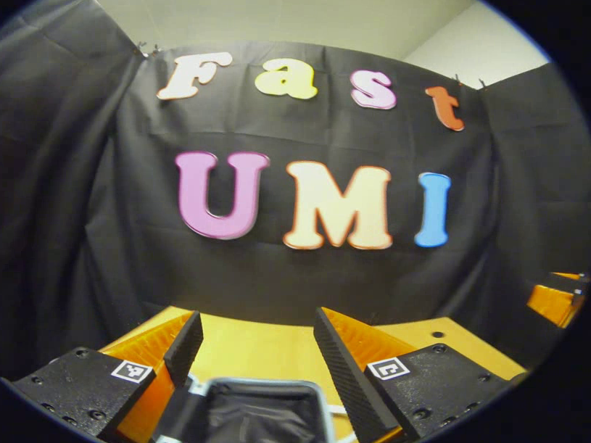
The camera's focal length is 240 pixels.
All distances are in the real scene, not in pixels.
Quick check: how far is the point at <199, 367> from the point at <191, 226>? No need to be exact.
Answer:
about 19 inches
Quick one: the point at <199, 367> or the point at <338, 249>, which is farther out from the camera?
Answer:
the point at <338, 249>
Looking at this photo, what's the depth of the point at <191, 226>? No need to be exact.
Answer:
about 26 inches
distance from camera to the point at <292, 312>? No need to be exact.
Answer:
about 28 inches
